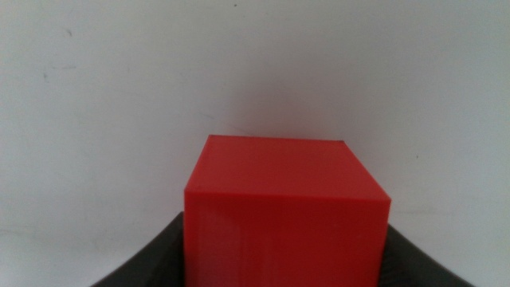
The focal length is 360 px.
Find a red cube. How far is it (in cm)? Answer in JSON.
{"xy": [284, 211], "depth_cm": 8.4}
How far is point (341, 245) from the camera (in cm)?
8.7
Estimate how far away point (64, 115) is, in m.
0.141
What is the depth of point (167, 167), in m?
0.145
